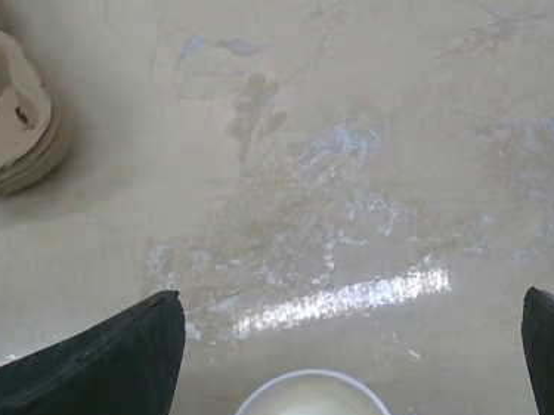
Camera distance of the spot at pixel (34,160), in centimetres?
~40.8 cm.

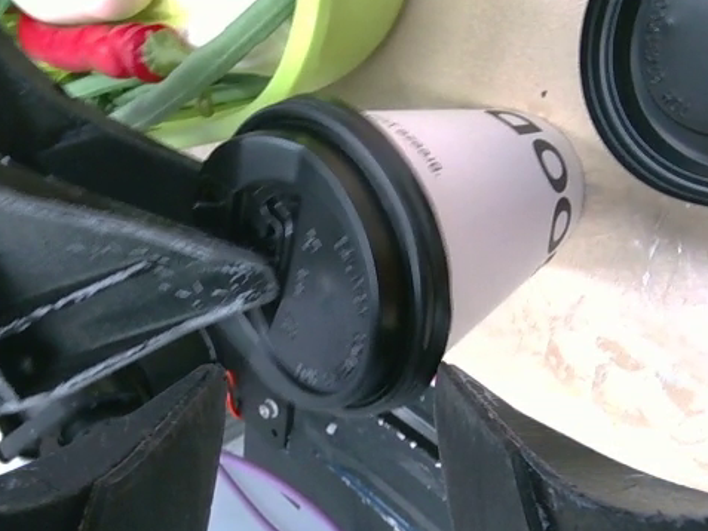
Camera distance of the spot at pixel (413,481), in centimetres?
~32.3 cm.

